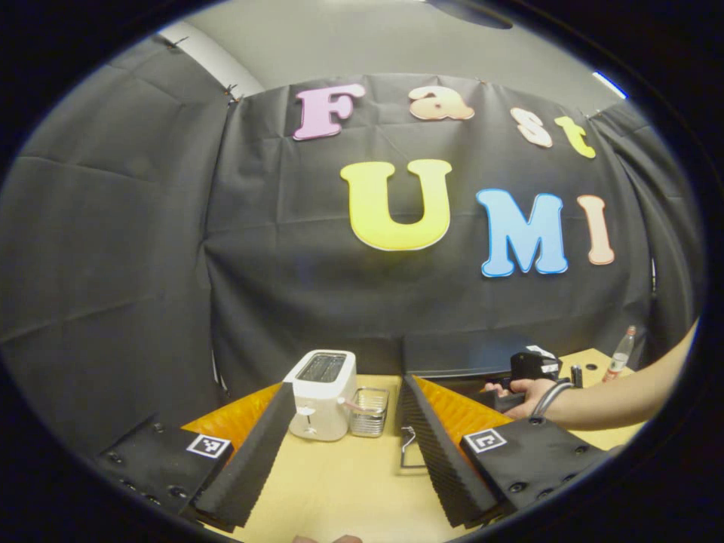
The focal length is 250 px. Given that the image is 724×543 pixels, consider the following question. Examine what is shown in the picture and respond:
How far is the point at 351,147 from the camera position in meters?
0.713

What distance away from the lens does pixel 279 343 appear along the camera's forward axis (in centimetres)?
76.0

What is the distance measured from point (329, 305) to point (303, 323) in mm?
115

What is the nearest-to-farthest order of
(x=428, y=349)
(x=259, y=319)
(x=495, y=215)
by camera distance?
(x=428, y=349), (x=495, y=215), (x=259, y=319)

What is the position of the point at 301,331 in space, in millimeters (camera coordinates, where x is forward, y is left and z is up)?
(752, 198, -225)

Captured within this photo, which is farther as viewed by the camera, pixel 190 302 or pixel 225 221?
pixel 225 221

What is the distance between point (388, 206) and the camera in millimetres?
707

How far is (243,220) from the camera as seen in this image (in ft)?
2.344

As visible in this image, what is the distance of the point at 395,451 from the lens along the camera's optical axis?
376mm

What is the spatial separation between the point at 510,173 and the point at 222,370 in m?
1.337

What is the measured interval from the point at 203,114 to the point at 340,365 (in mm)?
1075

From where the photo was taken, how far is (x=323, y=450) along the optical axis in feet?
1.241

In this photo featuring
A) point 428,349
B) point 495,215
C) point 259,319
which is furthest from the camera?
point 259,319

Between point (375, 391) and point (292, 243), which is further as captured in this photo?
point (292, 243)

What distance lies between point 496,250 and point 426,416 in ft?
2.349

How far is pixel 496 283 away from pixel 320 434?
0.676 m

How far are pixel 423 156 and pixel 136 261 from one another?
90.1 cm

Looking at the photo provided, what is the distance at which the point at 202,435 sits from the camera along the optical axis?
0.195 feet

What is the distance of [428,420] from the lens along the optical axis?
0.088m

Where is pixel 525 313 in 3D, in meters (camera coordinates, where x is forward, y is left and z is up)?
(0.666, -0.553, -0.154)

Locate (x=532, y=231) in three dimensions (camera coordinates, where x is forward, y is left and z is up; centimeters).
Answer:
(65.0, -57.6, 15.4)

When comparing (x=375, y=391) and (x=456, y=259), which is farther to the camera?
(x=456, y=259)

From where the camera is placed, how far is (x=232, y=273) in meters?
0.711
